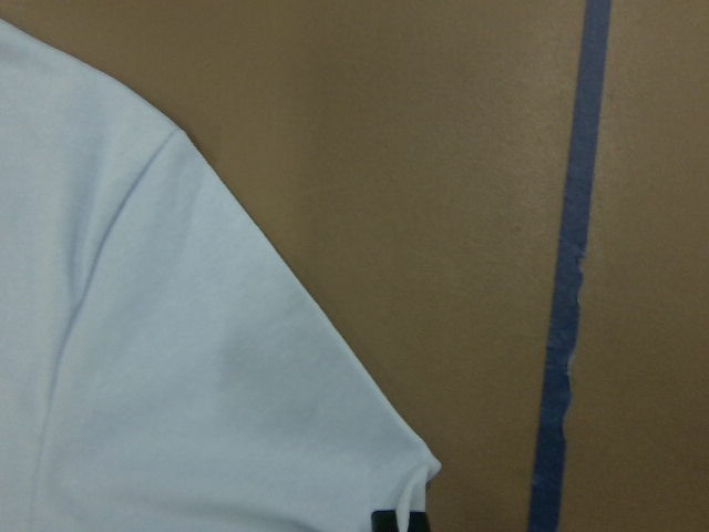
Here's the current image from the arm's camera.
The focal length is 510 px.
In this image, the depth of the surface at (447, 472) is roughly 19.8 centimeters.
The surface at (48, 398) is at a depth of 23.4 centimeters.
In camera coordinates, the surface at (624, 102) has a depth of 22.0 centimeters.
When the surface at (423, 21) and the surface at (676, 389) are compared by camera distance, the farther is the surface at (423, 21).
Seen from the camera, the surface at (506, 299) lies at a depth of 21.0 centimeters.
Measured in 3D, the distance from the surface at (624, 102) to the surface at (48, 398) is 28.8 centimeters.
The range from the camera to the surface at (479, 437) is 19.9 centimeters.
